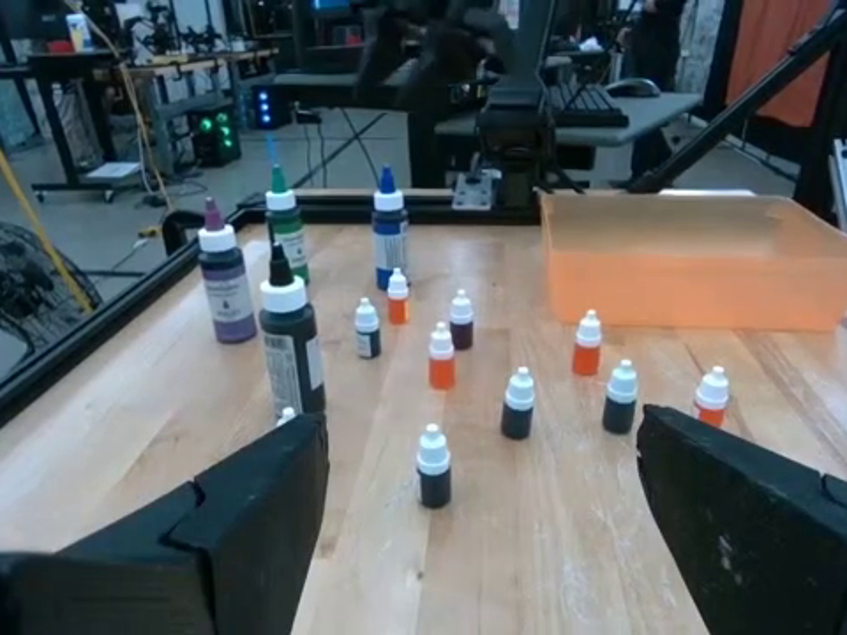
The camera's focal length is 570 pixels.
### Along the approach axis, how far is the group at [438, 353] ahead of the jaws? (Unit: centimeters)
28.5 cm

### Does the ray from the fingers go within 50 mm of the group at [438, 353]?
no

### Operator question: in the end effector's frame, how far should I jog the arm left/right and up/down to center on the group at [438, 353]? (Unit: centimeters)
left 0.1 cm, then down 10.6 cm

